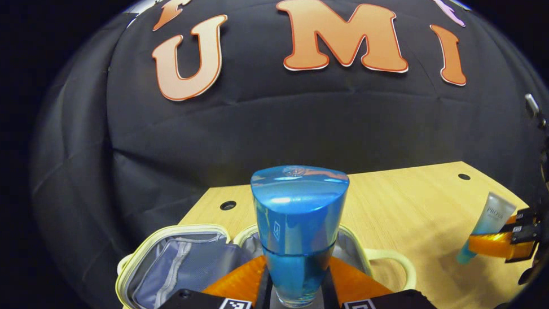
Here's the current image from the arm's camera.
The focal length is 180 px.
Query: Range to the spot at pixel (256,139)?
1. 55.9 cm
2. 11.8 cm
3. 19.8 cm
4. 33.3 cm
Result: 1
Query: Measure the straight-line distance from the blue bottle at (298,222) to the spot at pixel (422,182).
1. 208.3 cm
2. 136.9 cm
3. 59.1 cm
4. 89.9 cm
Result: 3
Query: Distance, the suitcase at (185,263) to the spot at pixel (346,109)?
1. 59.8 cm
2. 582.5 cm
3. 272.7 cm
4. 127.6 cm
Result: 1
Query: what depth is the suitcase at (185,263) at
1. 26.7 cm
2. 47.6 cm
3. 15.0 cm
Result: 1
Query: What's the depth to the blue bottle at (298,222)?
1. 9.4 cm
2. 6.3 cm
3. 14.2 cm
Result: 2
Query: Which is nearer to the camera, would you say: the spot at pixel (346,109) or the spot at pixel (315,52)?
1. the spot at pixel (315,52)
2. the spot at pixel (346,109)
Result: 1
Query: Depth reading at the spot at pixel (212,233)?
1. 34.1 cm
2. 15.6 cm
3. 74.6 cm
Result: 1
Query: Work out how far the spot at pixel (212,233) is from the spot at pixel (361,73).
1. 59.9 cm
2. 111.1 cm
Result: 1
